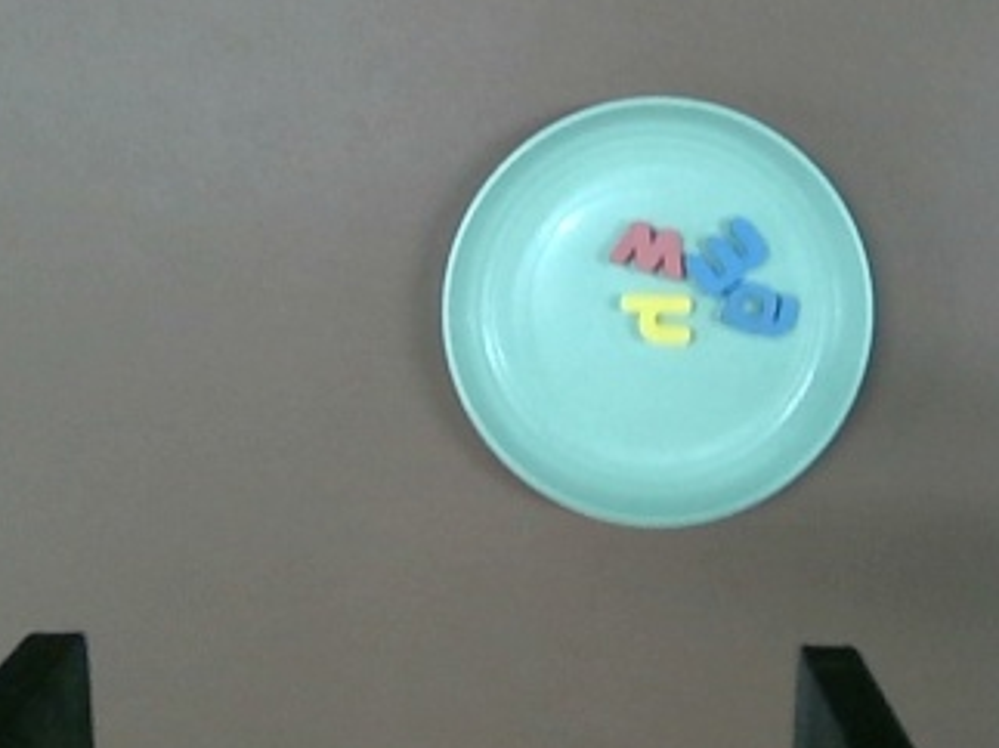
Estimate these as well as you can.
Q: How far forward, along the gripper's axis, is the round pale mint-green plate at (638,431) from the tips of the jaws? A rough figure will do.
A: Roughly 41 centimetres.
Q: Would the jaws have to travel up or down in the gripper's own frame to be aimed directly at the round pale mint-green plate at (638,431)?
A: Down.
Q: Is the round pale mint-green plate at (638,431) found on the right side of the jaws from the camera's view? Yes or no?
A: Yes.
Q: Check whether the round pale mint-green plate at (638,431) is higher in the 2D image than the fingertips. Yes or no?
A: Yes.
